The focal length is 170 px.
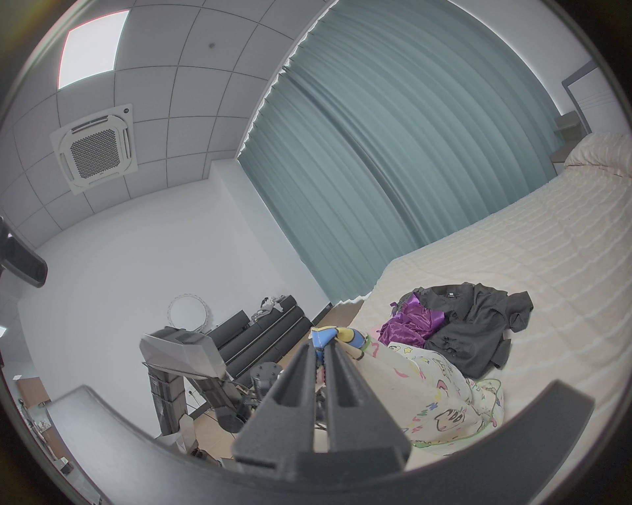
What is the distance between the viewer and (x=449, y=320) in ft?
1.248

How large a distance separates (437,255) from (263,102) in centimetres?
263.2

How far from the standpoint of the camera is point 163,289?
1.612 m

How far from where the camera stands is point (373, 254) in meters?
1.791

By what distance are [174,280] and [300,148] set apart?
7.262ft

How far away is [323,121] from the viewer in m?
1.475

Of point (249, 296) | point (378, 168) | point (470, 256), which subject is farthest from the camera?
point (249, 296)

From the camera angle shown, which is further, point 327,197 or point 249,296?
point 249,296

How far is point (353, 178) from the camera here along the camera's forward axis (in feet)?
5.180

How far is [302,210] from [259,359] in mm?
1867

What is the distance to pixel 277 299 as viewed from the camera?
227.1 cm

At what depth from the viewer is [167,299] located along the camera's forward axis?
62.97 inches

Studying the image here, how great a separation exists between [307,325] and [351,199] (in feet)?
5.505

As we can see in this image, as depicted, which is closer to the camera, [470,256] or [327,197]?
[470,256]

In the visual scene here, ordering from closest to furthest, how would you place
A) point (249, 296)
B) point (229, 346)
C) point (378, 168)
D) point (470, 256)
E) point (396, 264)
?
point (470, 256) < point (396, 264) < point (378, 168) < point (229, 346) < point (249, 296)

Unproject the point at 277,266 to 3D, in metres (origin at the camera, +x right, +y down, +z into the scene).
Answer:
(-0.514, 0.182, 2.268)

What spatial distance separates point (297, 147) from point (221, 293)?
2070mm

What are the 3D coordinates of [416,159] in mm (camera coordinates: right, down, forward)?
(823, -760, 1157)

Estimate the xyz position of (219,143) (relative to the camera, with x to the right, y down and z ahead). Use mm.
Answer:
(-1406, -1596, 2016)

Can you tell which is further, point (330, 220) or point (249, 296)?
point (249, 296)

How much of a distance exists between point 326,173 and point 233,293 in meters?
1.914

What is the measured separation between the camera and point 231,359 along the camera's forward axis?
4.951 ft

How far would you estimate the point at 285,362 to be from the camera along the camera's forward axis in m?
1.728
